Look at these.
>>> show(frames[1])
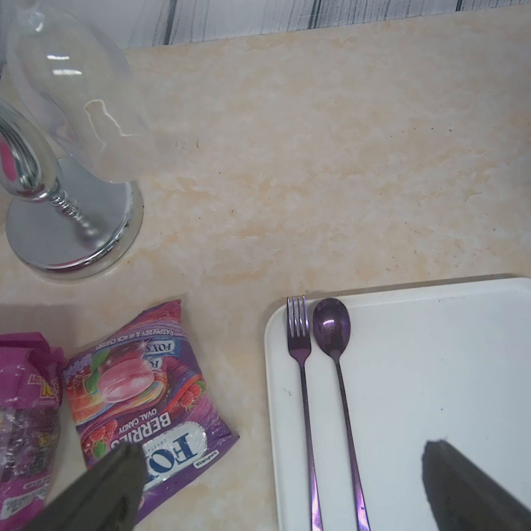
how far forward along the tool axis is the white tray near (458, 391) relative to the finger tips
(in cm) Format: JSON {"result_cm": 14.6}
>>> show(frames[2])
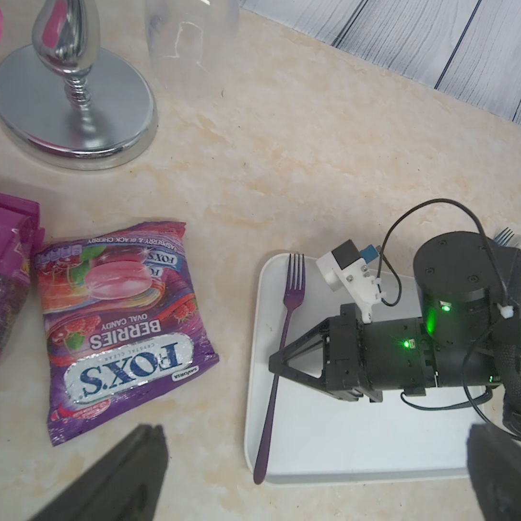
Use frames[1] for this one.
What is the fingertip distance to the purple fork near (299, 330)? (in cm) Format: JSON {"result_cm": 20.0}
